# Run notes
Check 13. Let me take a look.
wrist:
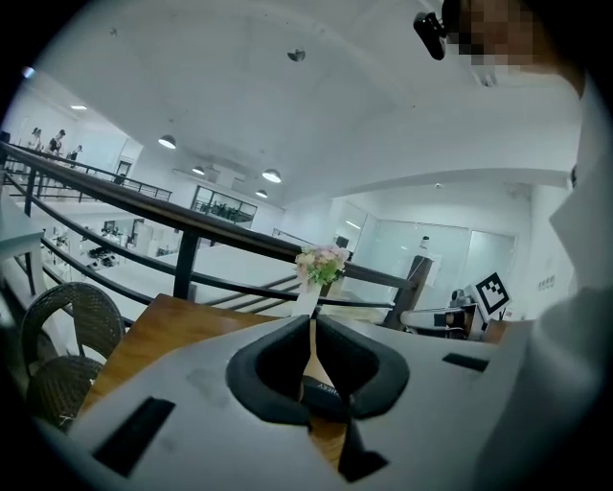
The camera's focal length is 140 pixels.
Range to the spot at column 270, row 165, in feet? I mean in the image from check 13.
roughly 14.5 ft

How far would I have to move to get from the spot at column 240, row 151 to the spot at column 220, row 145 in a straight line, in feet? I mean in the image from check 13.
roughly 2.4 ft

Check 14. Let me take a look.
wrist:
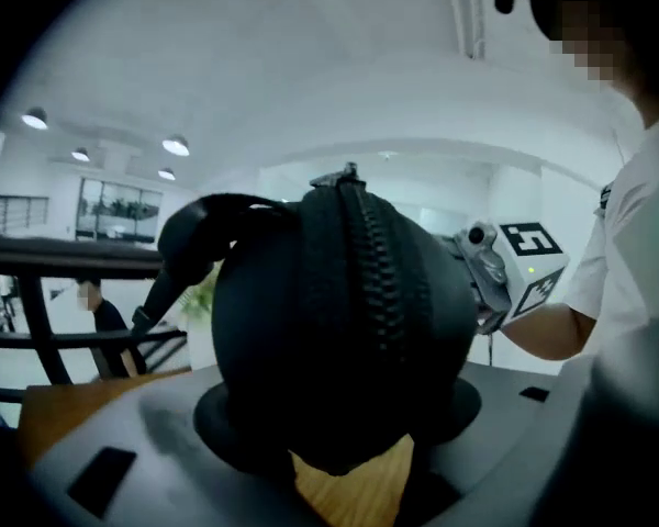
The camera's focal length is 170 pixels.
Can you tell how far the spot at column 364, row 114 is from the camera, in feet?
roughly 4.1 ft

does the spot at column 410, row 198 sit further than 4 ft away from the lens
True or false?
true

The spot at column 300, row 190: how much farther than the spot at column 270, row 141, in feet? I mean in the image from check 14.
roughly 5.9 ft

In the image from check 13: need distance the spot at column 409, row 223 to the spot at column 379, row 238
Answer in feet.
roughly 3.0 ft

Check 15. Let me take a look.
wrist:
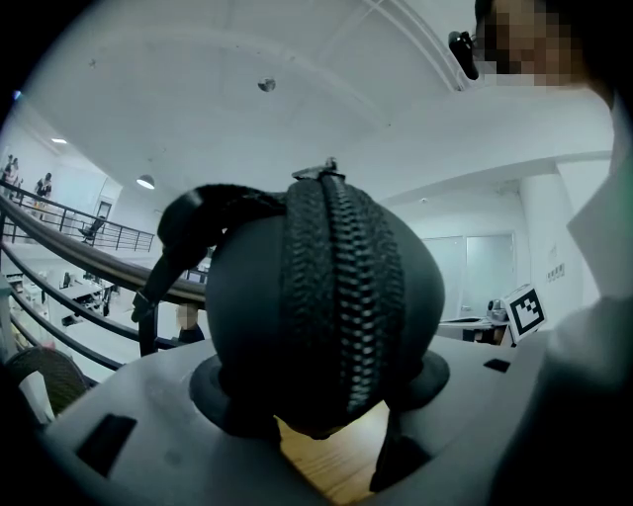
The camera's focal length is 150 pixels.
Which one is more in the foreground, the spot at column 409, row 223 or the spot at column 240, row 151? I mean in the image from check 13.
the spot at column 409, row 223

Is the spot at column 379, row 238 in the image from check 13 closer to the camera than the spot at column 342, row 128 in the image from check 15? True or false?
false

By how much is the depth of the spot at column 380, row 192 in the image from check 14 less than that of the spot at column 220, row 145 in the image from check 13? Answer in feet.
2.6 ft

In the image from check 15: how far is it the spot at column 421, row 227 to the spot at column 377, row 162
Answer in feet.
roughly 6.1 ft

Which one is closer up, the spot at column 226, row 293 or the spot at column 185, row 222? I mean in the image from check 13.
the spot at column 185, row 222

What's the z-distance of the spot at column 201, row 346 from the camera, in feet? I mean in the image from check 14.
roughly 1.0 ft

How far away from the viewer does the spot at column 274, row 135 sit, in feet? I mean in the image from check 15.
roughly 7.6 ft

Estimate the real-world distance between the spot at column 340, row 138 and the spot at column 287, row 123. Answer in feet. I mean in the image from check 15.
roughly 3.2 ft

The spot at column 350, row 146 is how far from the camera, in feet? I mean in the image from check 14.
roughly 4.9 ft

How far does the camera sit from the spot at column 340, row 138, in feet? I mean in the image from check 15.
roughly 7.4 ft

